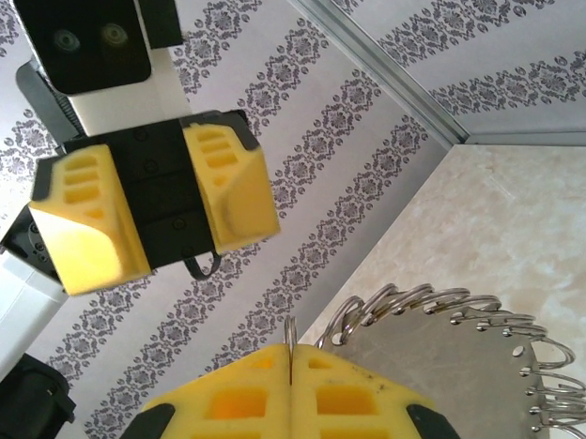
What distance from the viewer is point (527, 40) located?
0.43m

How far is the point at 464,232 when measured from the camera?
53.0 cm

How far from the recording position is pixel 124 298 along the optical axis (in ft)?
2.35

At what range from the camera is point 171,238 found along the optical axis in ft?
0.59

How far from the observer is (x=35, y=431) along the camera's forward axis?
1.149 feet

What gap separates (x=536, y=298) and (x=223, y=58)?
23.44 inches

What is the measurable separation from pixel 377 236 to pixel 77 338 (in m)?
0.64

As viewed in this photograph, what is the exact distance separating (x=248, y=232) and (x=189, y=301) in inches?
26.16

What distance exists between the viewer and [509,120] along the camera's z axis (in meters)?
0.59

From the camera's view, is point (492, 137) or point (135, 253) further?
point (492, 137)

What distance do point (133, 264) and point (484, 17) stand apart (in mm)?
500

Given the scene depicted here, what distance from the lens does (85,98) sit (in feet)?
0.53

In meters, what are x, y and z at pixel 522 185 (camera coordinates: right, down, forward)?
(0.306, -0.046, 0.491)

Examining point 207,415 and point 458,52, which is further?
point 458,52

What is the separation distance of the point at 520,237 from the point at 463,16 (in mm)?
283

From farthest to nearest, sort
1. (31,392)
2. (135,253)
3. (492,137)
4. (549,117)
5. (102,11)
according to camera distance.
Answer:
1. (492,137)
2. (549,117)
3. (31,392)
4. (102,11)
5. (135,253)

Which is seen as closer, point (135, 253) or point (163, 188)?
point (135, 253)

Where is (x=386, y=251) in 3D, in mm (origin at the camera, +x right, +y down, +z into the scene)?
(170, 59, 675)

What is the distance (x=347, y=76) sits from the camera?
2.289 ft

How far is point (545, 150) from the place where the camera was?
1.628ft

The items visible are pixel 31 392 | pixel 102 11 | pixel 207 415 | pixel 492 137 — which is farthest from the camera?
pixel 492 137

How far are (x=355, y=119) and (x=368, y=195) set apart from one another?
0.15 m

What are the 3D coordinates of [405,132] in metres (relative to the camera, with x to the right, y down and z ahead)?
(0.224, -0.173, 0.740)
